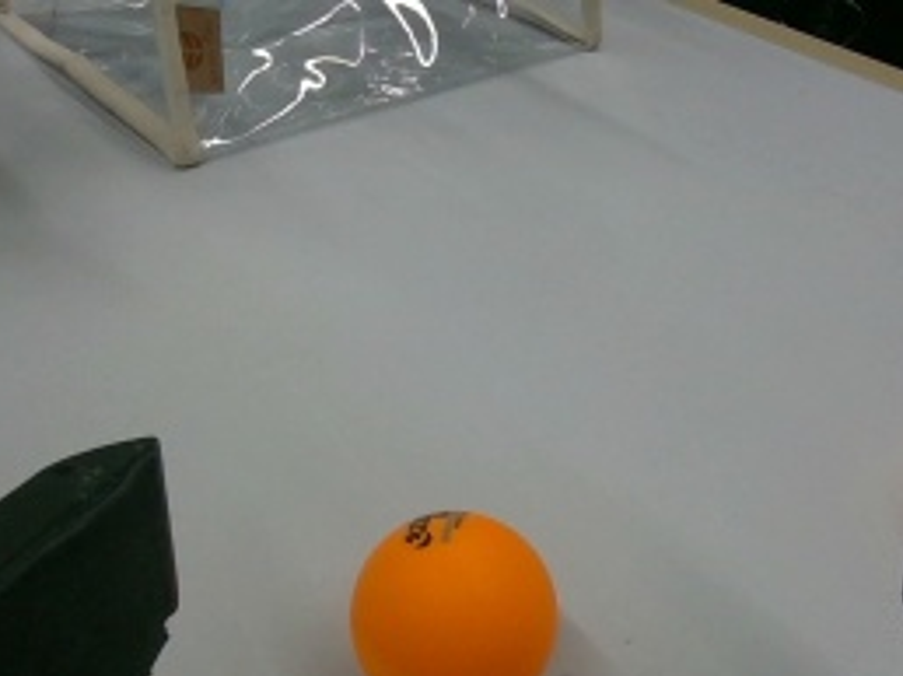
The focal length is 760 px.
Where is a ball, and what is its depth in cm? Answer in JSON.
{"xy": [453, 618], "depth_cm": 13.2}
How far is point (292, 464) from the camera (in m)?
0.199
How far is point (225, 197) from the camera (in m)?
0.290
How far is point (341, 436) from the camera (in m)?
0.207
